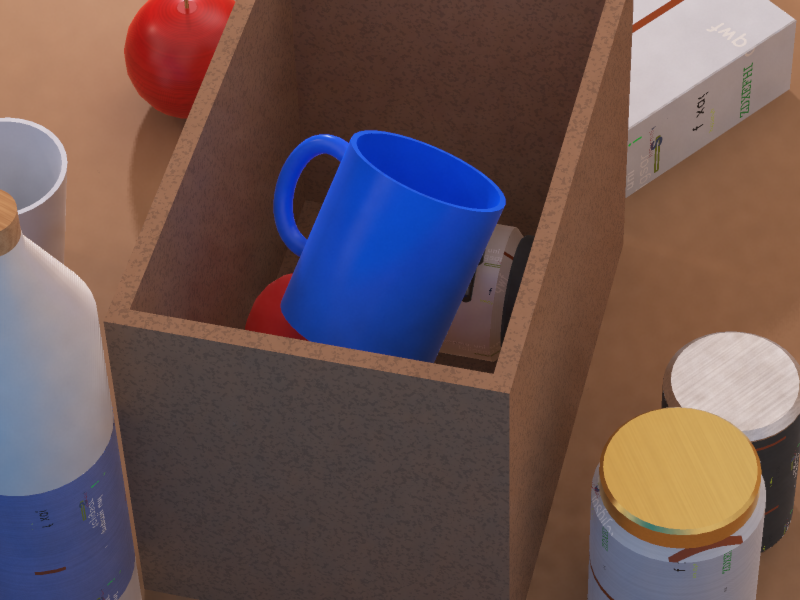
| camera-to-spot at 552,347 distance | 156 cm. |
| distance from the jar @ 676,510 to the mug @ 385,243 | 19 cm. |
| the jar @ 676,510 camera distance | 150 cm. |
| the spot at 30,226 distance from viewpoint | 171 cm. |
